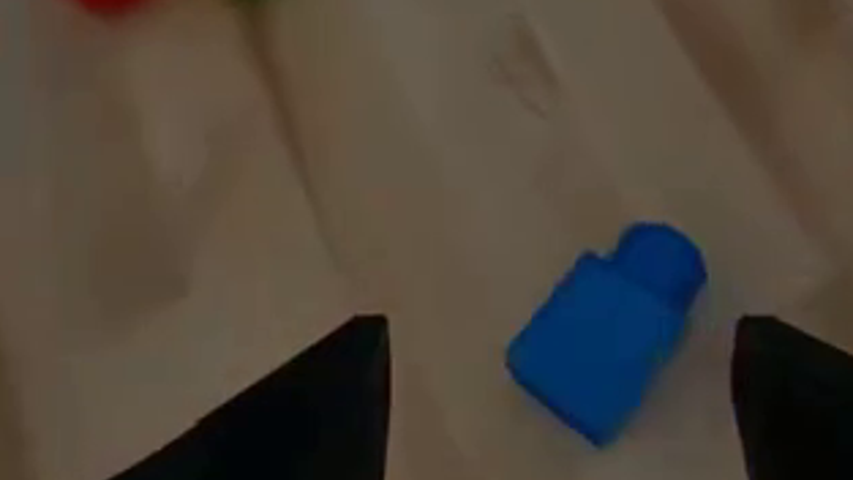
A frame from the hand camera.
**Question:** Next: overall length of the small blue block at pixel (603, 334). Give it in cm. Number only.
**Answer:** 6.1

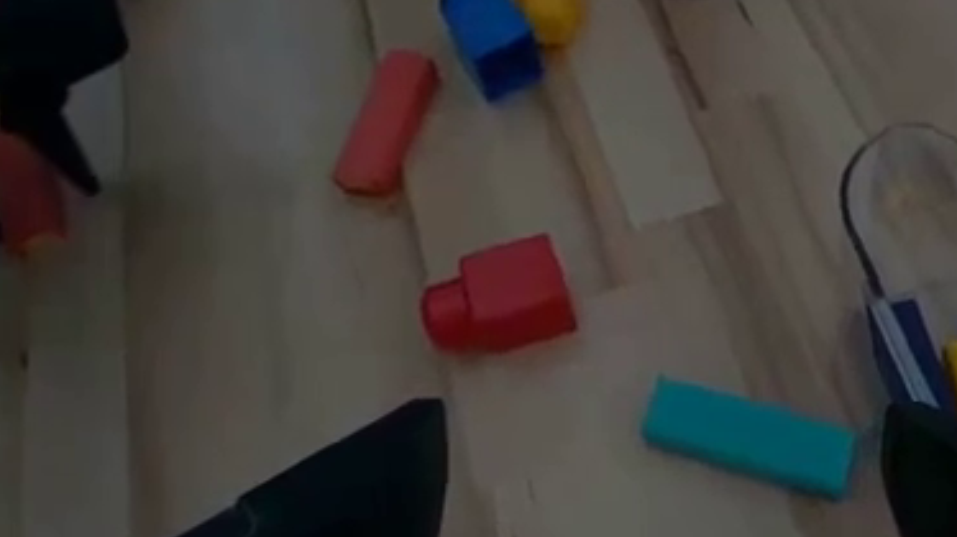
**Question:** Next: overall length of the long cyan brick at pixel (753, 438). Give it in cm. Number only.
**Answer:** 7.6

